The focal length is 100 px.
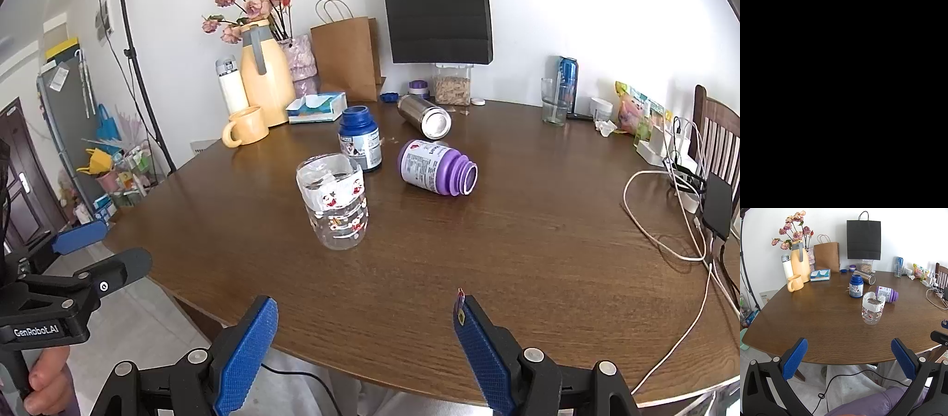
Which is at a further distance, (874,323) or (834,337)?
(874,323)

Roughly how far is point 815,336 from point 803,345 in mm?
199

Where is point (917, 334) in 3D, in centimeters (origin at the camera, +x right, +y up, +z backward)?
(25.0, -7.8, -26.3)

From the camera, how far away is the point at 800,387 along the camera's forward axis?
0.71 metres

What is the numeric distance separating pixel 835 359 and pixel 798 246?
0.63 meters

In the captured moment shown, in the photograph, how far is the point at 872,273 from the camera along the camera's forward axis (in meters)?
0.74

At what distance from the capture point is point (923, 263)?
0.68 meters

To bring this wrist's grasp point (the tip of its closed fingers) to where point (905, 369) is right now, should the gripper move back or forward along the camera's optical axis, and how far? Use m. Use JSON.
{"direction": "back", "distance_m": 0.070}

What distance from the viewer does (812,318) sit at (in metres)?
0.35

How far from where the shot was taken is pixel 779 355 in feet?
0.75

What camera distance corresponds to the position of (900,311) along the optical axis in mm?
360

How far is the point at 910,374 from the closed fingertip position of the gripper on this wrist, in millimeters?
93

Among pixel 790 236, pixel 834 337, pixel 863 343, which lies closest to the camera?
pixel 863 343

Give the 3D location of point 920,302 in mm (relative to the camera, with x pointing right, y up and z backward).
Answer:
(405, 49, -406)

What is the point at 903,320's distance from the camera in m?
0.32

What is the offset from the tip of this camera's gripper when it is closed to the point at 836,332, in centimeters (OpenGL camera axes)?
(-2.8, -3.1, -16.7)

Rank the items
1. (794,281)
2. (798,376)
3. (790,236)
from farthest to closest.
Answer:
(798,376)
(790,236)
(794,281)

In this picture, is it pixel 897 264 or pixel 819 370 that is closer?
pixel 897 264

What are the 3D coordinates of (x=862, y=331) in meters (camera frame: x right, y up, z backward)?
(0.056, -0.059, -0.298)

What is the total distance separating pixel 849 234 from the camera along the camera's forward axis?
0.54 m

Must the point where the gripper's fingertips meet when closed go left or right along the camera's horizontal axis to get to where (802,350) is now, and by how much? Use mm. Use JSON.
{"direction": "left", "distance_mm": 51}

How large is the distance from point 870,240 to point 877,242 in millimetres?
52

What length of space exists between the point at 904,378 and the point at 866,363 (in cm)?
20.8

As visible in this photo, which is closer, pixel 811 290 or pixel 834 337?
pixel 834 337

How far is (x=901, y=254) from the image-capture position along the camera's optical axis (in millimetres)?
679

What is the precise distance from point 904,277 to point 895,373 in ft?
2.45

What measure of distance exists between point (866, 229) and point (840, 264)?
38.1 centimetres
